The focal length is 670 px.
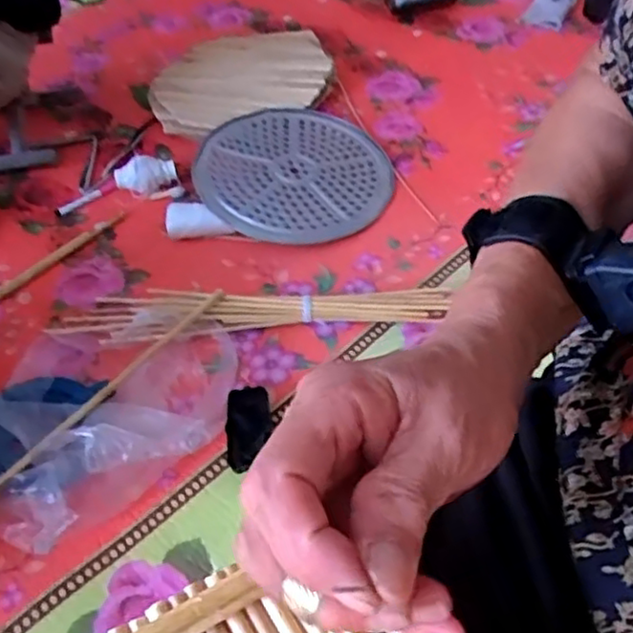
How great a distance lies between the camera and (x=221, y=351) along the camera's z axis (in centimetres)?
89.1

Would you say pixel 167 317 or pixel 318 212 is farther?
pixel 318 212

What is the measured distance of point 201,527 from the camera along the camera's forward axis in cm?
73.8

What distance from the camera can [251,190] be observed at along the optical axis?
107.1 cm

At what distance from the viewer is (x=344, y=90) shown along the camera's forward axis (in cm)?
133.4

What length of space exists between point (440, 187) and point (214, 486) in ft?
2.197

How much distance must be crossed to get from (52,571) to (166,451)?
168 mm

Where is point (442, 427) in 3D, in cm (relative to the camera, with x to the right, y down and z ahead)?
(4.0, 3.6, 21.7)

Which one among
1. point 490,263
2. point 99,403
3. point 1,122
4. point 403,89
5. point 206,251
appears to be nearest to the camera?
point 490,263

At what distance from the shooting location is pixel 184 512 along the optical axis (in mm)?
750

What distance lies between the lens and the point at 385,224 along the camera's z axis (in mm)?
1048

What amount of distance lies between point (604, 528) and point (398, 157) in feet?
3.086

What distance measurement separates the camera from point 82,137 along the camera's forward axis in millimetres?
1277

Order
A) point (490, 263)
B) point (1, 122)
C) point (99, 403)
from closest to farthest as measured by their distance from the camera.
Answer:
point (490, 263) → point (99, 403) → point (1, 122)

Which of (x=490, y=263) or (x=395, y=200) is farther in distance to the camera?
(x=395, y=200)

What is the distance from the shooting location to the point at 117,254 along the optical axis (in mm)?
1027

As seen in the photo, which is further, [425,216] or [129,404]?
[425,216]

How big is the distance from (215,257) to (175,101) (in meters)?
0.377

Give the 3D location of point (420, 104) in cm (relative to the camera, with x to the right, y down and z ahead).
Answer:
(20.2, -41.2, 130.9)

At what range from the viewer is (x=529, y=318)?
0.932 feet

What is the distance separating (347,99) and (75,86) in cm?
53.8

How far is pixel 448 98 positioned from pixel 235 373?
76.1 cm

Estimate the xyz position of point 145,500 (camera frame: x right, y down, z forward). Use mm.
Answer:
(-192, 208, 758)
